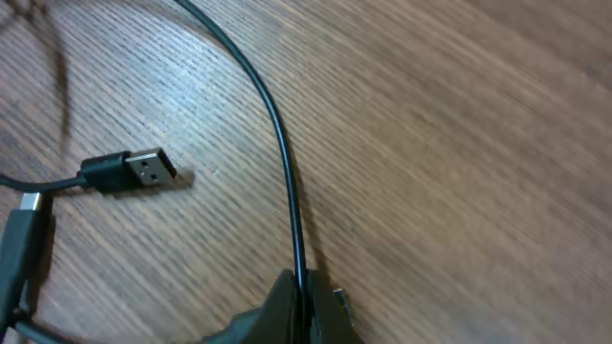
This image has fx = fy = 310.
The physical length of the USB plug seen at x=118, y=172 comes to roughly 3 cm.
